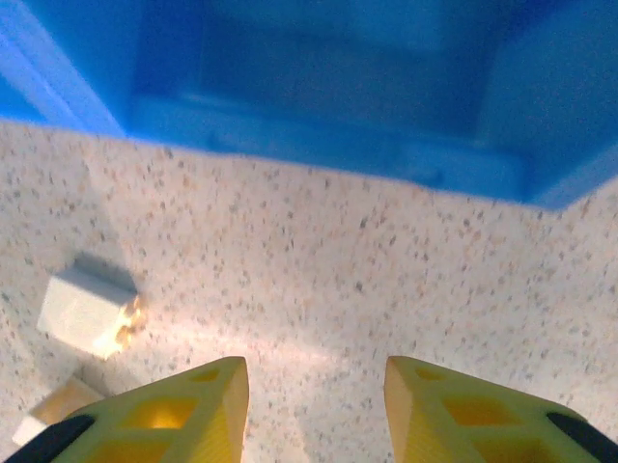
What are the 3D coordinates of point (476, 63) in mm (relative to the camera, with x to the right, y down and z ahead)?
(70, -73, 158)

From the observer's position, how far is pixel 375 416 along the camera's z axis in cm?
20.2

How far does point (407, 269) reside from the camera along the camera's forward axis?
0.18 meters

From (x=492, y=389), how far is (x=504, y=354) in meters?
0.14

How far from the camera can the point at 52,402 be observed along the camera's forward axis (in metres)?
0.19

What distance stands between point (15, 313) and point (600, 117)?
0.27m

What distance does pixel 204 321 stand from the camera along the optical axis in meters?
0.20

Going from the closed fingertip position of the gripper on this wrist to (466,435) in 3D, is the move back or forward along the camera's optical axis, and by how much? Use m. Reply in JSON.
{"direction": "back", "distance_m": 0.036}

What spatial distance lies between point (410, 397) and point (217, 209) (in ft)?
0.45

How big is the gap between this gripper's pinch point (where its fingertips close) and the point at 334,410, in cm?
12.6

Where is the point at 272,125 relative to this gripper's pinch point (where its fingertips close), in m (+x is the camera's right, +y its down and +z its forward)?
(-0.013, -0.069, 0.025)

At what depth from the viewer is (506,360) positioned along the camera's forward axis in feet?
0.62

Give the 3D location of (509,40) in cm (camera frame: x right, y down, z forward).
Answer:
(7.7, -7.5, 14.5)

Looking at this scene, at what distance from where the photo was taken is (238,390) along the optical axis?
0.08 m

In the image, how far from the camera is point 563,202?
4.39 inches

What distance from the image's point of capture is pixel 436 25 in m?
0.15

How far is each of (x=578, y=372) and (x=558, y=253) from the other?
65 millimetres

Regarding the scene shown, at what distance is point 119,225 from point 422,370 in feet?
0.54

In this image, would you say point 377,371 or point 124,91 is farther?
point 377,371

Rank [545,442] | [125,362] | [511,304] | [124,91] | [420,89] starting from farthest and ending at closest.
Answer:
[125,362] > [511,304] > [420,89] > [124,91] > [545,442]

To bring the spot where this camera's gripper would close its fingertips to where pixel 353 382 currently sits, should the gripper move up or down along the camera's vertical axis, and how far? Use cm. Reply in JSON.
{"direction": "down", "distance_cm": 4.3}

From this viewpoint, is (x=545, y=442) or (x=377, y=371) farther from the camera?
(x=377, y=371)

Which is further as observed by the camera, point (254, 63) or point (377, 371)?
point (377, 371)

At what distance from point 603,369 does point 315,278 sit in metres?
0.15

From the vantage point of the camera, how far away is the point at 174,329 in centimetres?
19.9

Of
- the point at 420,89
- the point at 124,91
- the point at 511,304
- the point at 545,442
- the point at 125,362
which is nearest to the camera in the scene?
the point at 545,442

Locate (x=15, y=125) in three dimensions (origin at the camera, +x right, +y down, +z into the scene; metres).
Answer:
(-0.143, -0.053, 0.181)
